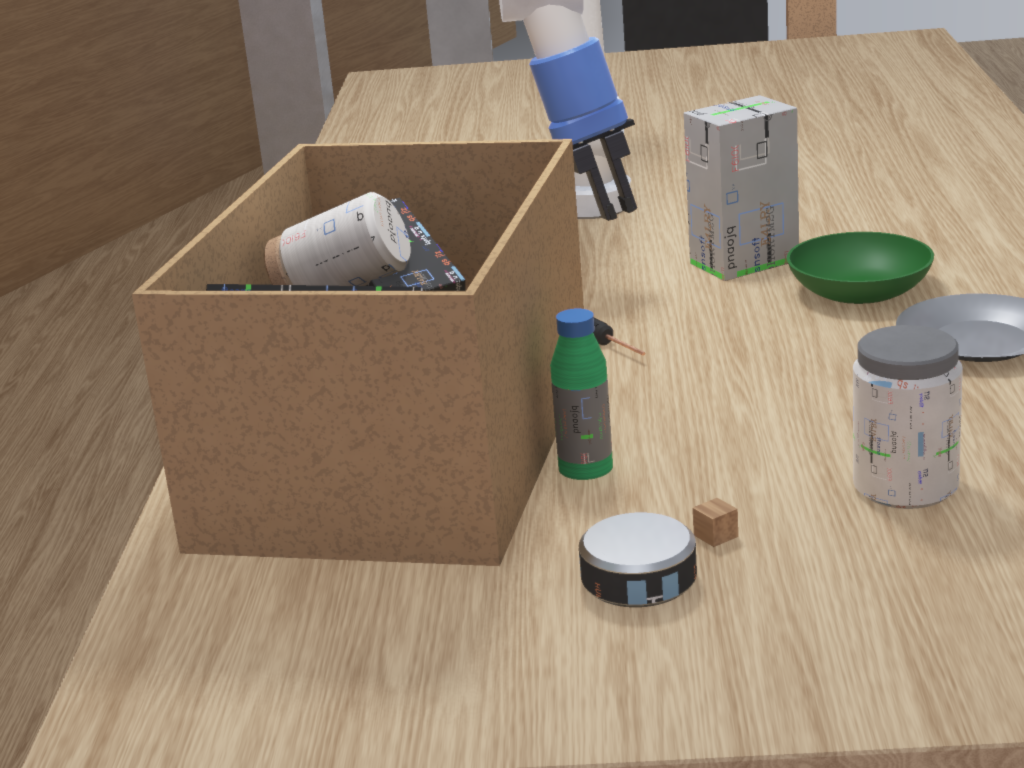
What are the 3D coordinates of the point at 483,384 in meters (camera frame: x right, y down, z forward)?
(-0.021, 0.000, 1.234)

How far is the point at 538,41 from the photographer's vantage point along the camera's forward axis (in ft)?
5.450

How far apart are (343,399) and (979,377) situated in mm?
603

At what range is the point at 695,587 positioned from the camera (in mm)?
1240

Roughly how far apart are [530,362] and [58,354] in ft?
9.305

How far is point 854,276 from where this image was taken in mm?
1763

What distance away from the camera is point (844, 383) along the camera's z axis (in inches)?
60.54

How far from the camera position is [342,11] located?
5591 mm

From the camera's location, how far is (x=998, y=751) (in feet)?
3.432

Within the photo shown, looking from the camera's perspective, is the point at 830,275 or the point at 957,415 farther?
the point at 830,275

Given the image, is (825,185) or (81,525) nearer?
(825,185)

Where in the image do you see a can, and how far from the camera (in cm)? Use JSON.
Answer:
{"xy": [638, 559], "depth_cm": 121.4}

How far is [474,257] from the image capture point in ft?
5.247

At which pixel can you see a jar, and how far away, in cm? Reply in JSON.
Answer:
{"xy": [341, 246], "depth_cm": 141.9}

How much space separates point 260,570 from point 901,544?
0.486m

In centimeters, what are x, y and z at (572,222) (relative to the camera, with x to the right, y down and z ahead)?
(5.5, -14.6, 154.5)

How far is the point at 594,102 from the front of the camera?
1664 mm

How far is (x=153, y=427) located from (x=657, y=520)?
2.476 m

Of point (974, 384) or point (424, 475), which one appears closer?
point (424, 475)
